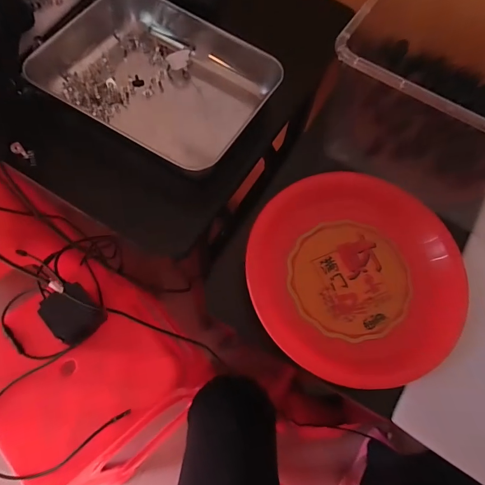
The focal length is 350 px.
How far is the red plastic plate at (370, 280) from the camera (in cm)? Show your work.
Edge pixels: (246, 280), (467, 280)
Physical size ≈ 23.6 cm
Apparent size = 467 - 246 = 221 px
Depth = focal length * physical size / apparent size = 350 * 23.6 / 221 = 37.4 cm
